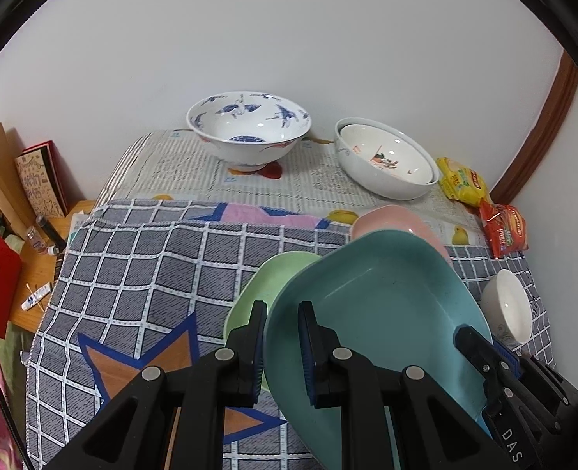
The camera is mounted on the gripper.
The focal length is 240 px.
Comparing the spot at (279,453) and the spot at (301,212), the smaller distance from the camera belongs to the spot at (279,453).
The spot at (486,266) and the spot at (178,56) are 26.1 in apart.
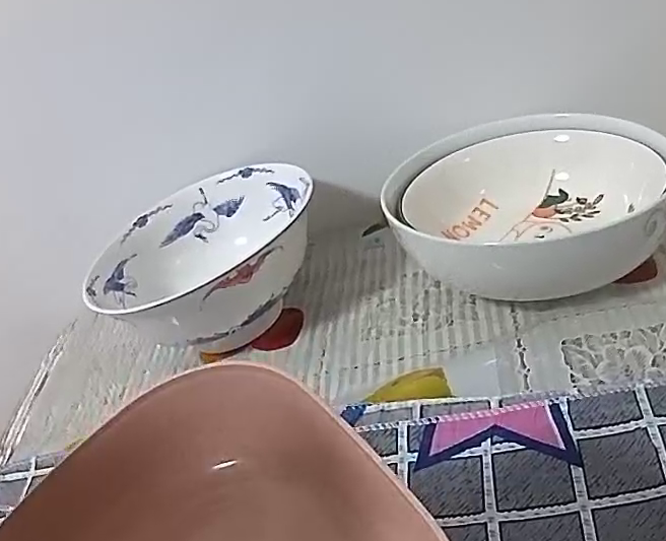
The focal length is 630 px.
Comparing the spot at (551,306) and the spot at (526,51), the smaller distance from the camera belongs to the spot at (551,306).
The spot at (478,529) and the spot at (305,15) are 15.2 in apart.
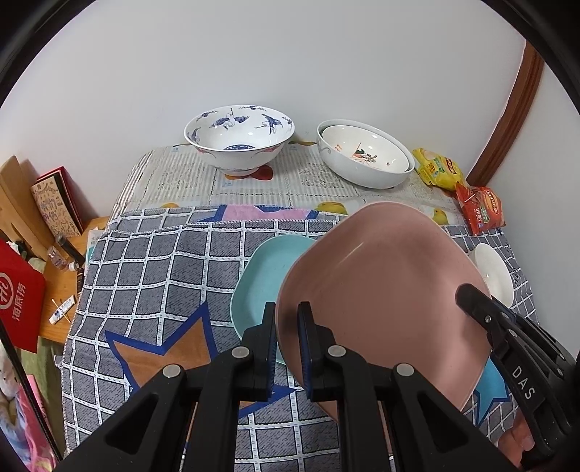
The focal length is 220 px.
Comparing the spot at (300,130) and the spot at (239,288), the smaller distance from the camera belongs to the spot at (239,288).
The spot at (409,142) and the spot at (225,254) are 21.0 in apart.
